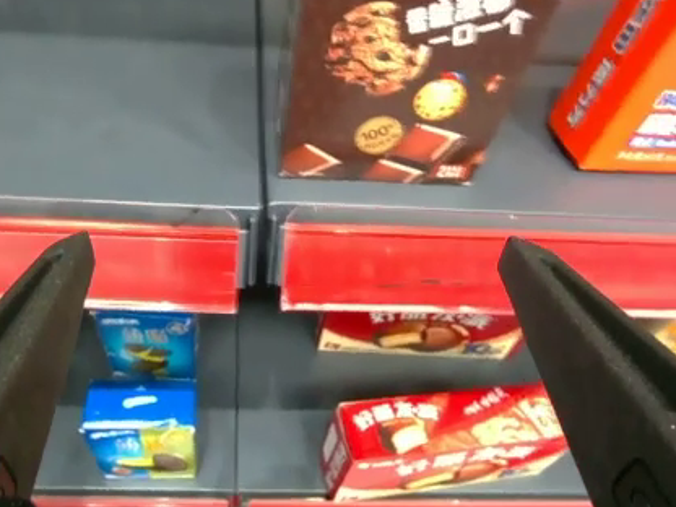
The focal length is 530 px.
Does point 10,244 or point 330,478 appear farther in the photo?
point 330,478

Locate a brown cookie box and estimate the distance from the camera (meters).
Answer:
(420,73), 0.207 meters

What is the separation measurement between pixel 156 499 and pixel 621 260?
51.7cm

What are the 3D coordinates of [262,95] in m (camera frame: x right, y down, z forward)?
(-0.041, -0.085, 0.283)

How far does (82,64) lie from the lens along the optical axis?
0.276m

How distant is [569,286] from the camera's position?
111 millimetres

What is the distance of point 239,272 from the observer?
23.7cm

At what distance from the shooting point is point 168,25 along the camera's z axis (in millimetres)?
314

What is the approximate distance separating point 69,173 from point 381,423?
389mm

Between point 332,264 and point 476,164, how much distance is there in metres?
0.077

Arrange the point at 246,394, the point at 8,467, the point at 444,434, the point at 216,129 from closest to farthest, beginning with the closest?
1. the point at 8,467
2. the point at 216,129
3. the point at 444,434
4. the point at 246,394

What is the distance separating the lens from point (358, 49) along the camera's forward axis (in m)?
0.196

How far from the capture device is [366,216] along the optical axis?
0.781ft

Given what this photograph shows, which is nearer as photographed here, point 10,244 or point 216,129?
point 10,244

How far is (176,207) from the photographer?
22.2 cm

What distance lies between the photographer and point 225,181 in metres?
0.236

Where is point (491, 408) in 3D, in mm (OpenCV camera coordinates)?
(149, 153, 544)
